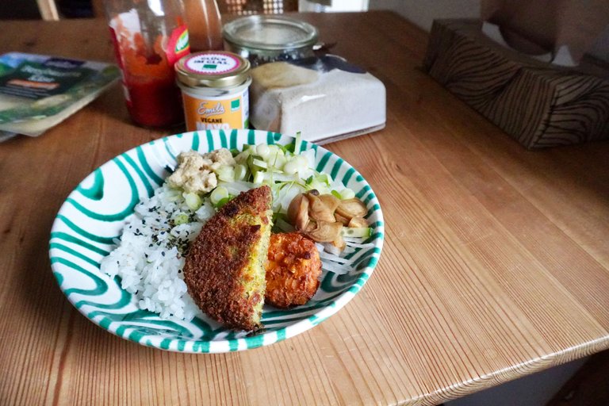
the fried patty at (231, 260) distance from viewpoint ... 39.4 centimetres
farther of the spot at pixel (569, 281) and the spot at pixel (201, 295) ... the spot at pixel (569, 281)
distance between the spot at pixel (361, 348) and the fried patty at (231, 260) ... 11.1 centimetres
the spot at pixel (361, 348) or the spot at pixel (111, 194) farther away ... the spot at pixel (111, 194)
